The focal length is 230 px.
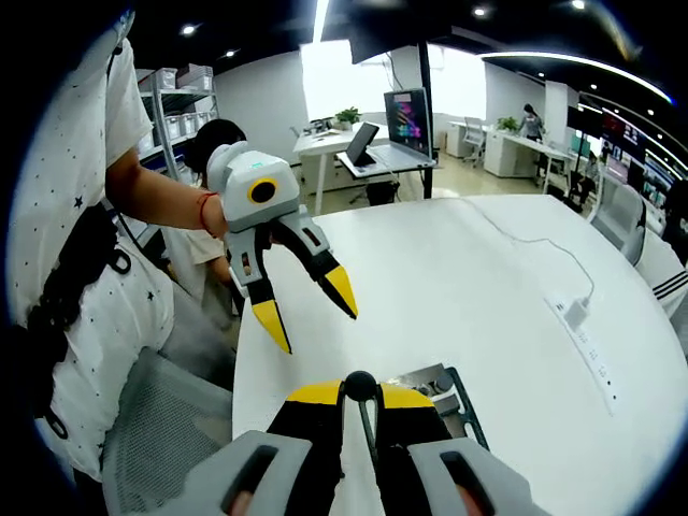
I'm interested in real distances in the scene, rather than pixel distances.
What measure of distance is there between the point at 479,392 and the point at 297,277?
0.375m

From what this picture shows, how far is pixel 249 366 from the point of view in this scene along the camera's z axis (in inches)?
11.91

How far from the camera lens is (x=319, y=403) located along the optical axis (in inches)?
3.02

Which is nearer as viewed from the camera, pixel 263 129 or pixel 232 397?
pixel 232 397

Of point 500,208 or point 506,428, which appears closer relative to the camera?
point 506,428

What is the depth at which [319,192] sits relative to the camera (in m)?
1.868

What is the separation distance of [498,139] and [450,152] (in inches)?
48.26

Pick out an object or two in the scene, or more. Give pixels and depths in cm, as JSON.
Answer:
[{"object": "rubber stopper", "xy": [360, 385], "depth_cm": 11.9}]

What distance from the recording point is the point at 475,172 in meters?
2.848

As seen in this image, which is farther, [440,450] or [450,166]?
[450,166]

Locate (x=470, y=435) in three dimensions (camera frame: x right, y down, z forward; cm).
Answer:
(14.0, 19.6, 19.6)

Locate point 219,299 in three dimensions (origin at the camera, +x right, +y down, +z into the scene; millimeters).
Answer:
(-512, 102, 766)

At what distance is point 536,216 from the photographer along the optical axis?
21.58 inches

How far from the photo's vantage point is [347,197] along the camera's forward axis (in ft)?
8.567

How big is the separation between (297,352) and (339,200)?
8.058 feet

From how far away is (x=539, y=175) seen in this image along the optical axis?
2.499 metres

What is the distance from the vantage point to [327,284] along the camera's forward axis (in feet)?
0.659

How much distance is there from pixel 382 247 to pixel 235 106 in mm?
4305
